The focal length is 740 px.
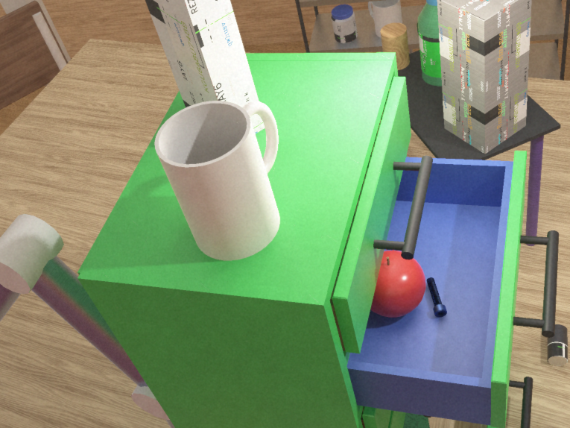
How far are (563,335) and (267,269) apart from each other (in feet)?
1.908

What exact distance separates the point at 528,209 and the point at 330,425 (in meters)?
0.539

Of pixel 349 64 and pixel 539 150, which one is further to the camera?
pixel 539 150

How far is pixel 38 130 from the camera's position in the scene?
5.245 ft

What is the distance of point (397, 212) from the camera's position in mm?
831

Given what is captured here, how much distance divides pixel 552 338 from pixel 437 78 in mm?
387

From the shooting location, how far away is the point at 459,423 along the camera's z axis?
3.091ft

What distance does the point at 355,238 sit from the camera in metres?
0.592

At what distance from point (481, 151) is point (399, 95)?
270mm

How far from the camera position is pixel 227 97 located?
2.103 feet

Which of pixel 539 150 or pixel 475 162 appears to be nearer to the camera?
pixel 475 162

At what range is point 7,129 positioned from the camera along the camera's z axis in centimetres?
162.4

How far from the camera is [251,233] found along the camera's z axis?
1.864ft

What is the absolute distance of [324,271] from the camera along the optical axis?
0.558 meters

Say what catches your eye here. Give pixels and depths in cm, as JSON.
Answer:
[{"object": "battery", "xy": [558, 347], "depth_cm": 97.5}, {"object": "box", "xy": [484, 63], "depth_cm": 83.0}, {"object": "bolt", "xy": [436, 299], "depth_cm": 73.0}, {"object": "mug", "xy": [224, 184], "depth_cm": 52.6}]

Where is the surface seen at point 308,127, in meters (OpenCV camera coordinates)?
(0.022, -0.080, 0.676)

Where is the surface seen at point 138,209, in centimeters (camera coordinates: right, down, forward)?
(-12.8, -0.4, 64.6)

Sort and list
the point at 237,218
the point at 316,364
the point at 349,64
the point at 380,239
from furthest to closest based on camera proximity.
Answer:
the point at 349,64, the point at 380,239, the point at 316,364, the point at 237,218
